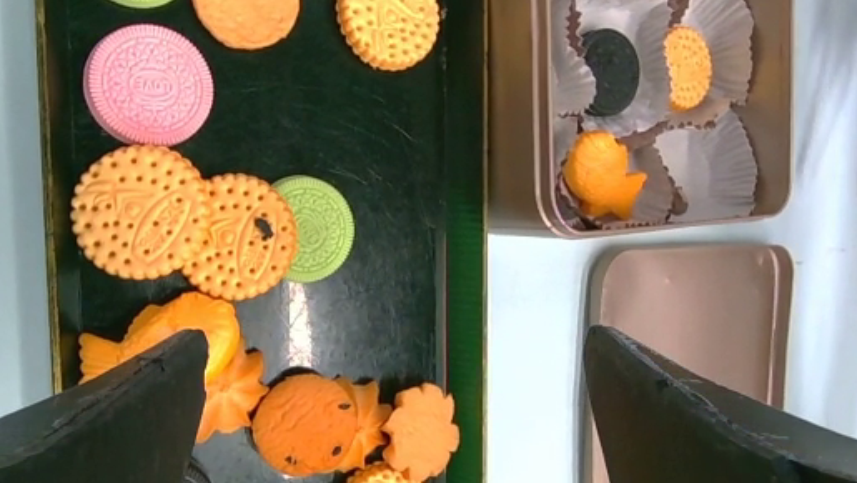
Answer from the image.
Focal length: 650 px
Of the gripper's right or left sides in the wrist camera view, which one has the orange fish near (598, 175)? Right.
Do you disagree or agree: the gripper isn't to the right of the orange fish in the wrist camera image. Agree.
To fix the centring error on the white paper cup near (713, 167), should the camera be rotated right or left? Right.
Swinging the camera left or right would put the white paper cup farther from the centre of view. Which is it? Left.
